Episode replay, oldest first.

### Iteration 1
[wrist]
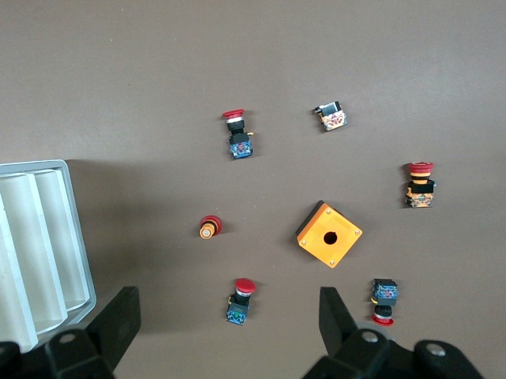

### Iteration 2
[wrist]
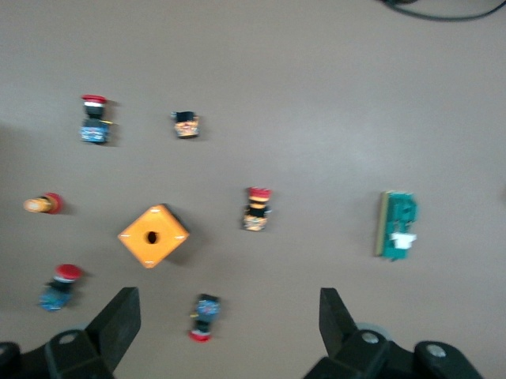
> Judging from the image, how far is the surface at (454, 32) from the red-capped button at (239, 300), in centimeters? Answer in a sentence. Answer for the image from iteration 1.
The straight-line distance between the surface at (454, 32) and the red-capped button at (239, 300) is 57.7 centimeters.
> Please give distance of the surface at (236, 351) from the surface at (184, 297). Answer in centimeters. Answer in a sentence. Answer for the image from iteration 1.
The segment joining the surface at (236, 351) and the surface at (184, 297) has a length of 15.1 centimeters.
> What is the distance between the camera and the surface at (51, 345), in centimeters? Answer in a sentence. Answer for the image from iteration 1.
Along the camera's viewing axis, the surface at (51, 345) is 10.1 centimeters out.
